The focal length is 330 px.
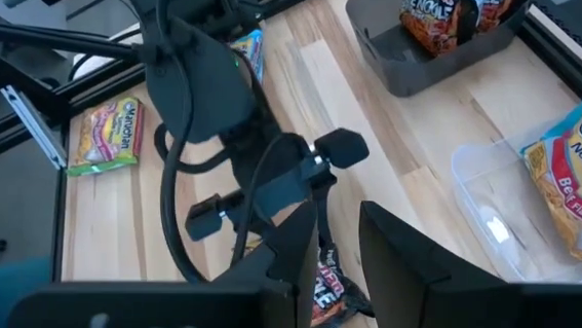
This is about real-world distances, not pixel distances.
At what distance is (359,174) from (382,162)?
31mm

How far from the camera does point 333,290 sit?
1.061 ft

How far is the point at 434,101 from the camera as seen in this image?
0.422 metres

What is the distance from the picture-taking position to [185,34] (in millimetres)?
210

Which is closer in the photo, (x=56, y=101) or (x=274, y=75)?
(x=274, y=75)

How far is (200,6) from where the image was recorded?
0.260 m

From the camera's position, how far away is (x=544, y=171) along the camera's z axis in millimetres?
302

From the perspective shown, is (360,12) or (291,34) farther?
(291,34)

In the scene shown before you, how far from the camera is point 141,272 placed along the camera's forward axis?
459mm

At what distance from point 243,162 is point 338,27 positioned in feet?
1.154

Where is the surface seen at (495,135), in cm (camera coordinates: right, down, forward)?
(24.1, -3.4, 37.7)

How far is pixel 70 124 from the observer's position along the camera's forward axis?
65.1 cm

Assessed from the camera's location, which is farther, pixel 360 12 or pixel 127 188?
pixel 127 188

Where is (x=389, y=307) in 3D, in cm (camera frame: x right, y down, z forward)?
(2.6, 3.8, 8.7)

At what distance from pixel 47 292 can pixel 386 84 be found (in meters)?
0.451

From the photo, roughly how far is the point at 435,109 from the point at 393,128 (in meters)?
0.058

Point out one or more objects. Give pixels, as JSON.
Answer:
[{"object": "black box", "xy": [427, 60]}]

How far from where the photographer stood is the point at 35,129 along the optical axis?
577 millimetres
